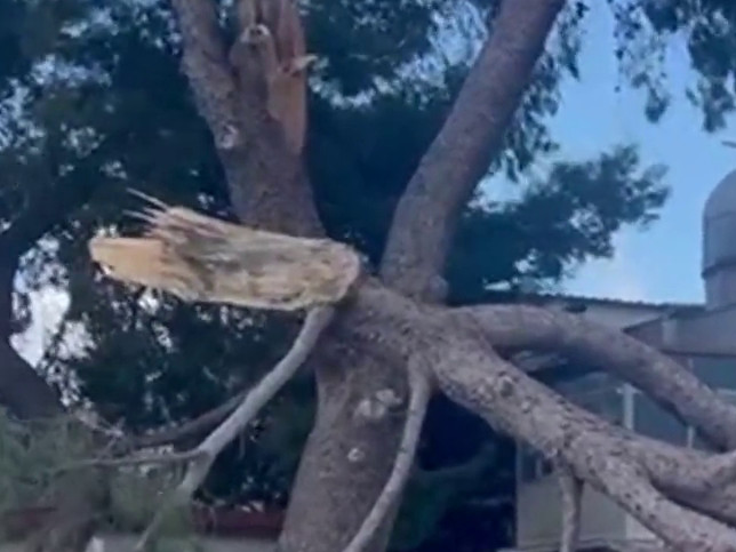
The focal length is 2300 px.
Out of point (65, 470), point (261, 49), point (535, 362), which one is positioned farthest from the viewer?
point (535, 362)

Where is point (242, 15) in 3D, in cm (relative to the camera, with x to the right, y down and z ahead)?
(-80, -169, 1518)

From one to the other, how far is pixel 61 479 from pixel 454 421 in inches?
414

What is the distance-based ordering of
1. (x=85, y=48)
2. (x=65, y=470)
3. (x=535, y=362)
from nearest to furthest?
(x=65, y=470)
(x=85, y=48)
(x=535, y=362)

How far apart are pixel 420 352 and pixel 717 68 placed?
484 cm

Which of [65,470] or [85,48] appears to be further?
[85,48]

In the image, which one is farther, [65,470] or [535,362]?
[535,362]

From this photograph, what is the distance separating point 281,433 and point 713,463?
830cm

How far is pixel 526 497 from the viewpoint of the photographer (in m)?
25.6

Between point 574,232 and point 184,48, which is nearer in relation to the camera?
point 184,48

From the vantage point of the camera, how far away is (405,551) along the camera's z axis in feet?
75.8

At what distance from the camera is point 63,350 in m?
21.8

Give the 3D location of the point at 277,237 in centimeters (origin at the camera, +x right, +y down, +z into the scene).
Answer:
(-54, -23, 1399)

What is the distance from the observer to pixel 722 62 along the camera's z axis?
58.4 ft

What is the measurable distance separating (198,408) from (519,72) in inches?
231

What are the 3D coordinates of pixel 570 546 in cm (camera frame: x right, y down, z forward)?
(117, 157, 1328)

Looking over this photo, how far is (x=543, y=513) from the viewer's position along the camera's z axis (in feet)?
85.0

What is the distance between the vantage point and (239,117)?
15.3m

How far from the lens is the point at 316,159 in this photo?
19174mm

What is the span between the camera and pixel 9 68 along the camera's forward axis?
66.5 ft

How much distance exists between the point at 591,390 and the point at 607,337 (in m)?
13.1

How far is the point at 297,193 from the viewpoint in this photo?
1532 centimetres

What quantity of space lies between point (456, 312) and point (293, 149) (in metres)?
1.74
